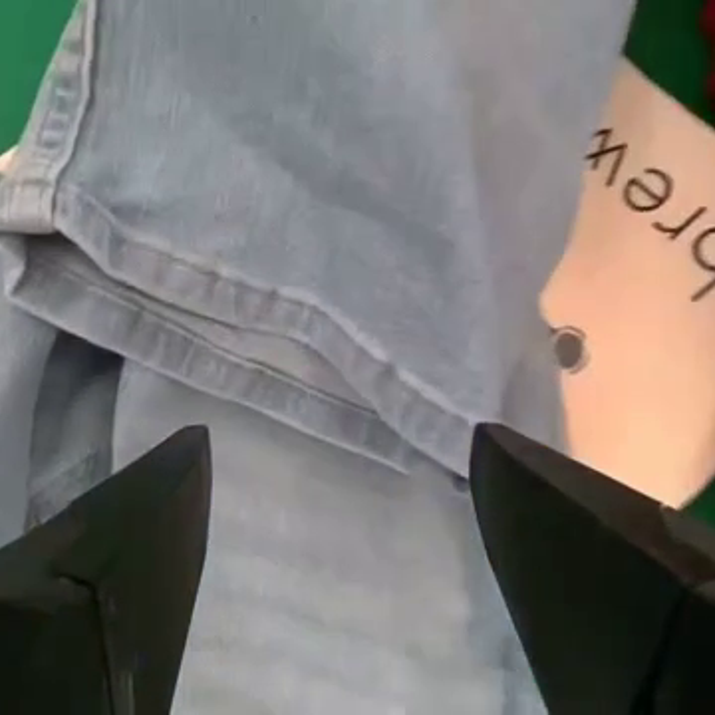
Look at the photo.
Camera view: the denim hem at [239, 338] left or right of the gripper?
left
